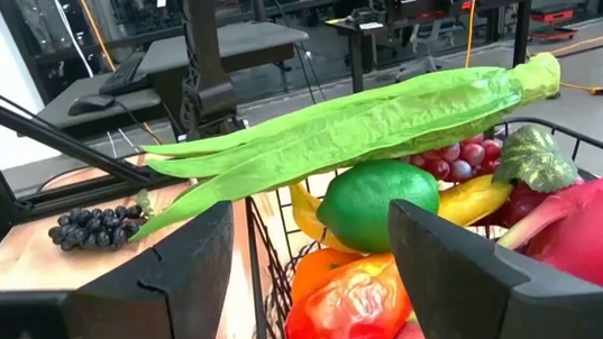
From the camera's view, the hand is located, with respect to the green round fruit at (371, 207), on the left.
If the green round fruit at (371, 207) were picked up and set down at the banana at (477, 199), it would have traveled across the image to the right.
